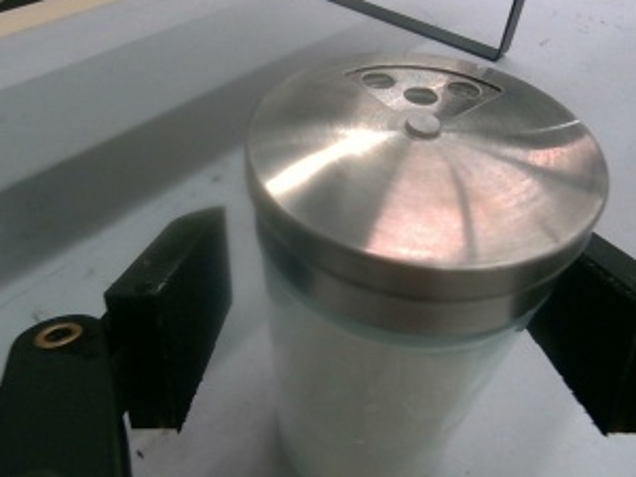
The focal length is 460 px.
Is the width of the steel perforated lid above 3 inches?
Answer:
no
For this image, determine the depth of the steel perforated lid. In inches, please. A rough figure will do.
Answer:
2 inches
